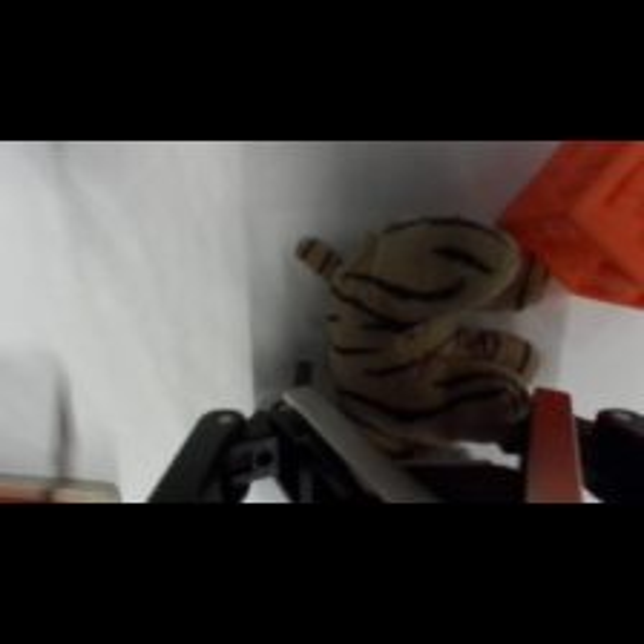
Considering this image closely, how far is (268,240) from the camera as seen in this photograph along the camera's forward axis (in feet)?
0.52

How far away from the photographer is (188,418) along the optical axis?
177 millimetres

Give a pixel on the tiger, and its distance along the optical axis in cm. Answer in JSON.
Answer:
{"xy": [418, 337], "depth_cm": 11.4}

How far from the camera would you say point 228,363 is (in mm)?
170

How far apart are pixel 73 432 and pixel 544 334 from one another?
240mm

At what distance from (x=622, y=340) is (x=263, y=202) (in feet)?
0.59

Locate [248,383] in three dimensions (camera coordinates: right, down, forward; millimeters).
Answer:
(-37, 29, 172)

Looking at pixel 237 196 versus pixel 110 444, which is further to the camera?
pixel 110 444

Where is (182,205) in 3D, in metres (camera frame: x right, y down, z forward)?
(-0.063, -0.055, 0.156)

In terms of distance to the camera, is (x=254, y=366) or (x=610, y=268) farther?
(x=254, y=366)

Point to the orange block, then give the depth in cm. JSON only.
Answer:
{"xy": [582, 217], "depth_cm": 11.0}

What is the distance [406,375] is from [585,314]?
0.355ft

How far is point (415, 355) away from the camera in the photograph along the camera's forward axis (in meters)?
0.12

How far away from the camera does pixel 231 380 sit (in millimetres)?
172

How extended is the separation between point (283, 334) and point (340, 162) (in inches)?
3.23

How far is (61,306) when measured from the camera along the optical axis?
166 mm

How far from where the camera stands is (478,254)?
10.3cm

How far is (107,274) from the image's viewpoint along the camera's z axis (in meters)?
0.16
